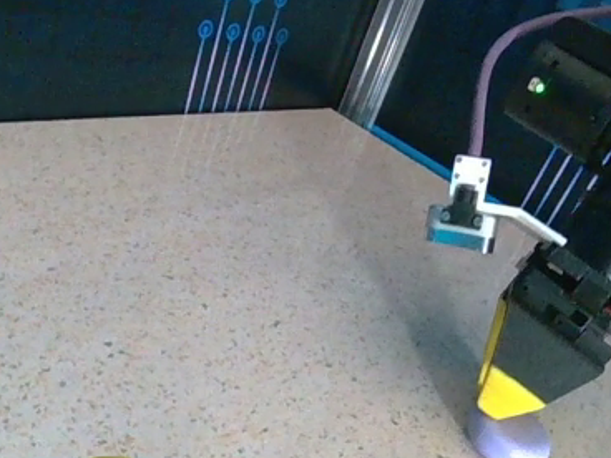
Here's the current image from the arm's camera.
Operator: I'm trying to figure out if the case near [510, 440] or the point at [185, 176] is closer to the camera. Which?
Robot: the case near [510, 440]
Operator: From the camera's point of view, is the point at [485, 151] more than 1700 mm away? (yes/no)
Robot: no
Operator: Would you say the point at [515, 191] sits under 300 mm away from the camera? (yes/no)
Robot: no
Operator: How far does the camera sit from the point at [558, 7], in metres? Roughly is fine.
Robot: 0.70 m
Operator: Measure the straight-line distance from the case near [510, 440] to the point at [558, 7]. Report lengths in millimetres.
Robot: 526 mm
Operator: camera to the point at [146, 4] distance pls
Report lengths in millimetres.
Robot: 567 mm
